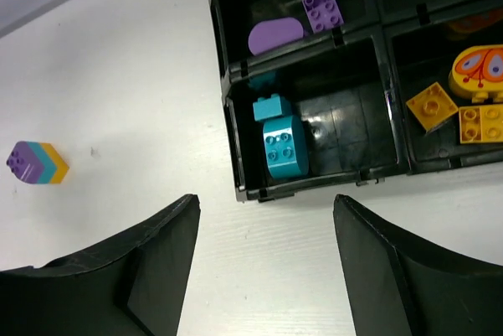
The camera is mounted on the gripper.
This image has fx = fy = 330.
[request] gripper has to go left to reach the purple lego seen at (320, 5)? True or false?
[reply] False
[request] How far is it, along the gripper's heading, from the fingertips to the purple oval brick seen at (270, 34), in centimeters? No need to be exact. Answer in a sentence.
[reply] Moving straight along its axis, the tool tip reaches the level of the purple oval brick seen at (270, 34) after 24 cm.
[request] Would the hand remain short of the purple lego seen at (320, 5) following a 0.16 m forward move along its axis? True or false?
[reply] True
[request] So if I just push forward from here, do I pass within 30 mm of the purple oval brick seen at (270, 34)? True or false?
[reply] False
